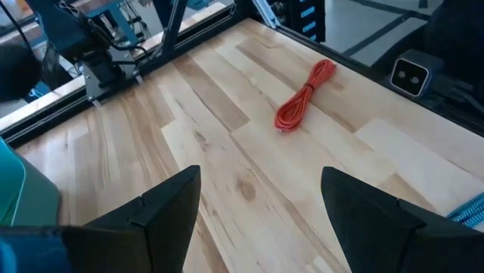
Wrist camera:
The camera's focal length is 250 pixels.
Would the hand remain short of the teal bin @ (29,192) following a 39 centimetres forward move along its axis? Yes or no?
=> No
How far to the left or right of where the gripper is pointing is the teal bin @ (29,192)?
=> 0.304 metres left
